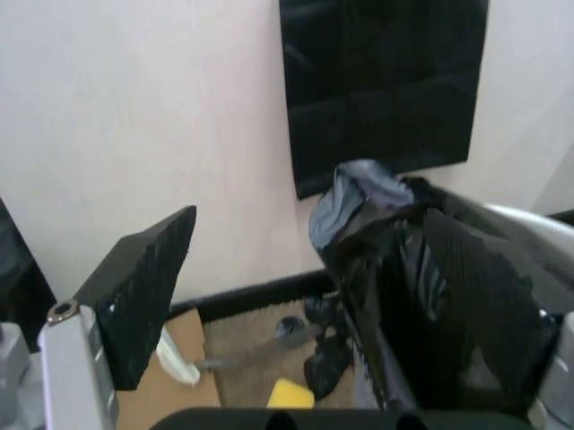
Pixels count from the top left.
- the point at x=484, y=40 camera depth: 0.437 meters.
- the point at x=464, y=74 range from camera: 0.448 meters.
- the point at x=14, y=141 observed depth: 0.411 meters.
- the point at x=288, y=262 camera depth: 0.581 meters.
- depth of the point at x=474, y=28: 0.426 meters.
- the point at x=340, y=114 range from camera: 0.437 meters.
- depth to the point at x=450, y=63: 0.438 meters.
